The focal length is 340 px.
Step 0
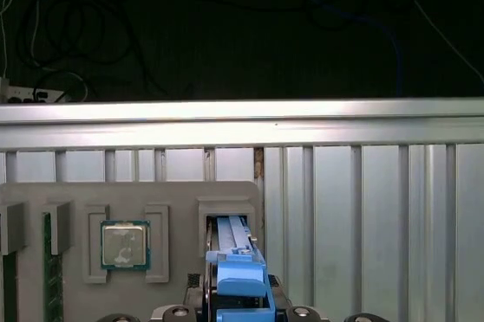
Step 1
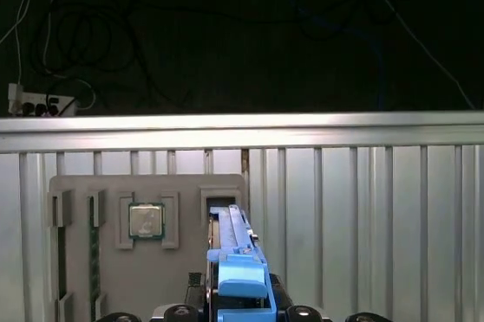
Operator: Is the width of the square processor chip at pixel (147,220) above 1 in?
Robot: yes
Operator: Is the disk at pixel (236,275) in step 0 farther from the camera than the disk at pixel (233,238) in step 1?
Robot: no
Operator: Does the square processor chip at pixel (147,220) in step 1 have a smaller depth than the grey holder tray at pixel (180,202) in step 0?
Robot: no
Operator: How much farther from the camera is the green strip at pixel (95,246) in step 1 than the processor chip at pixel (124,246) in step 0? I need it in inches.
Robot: 3.8 in
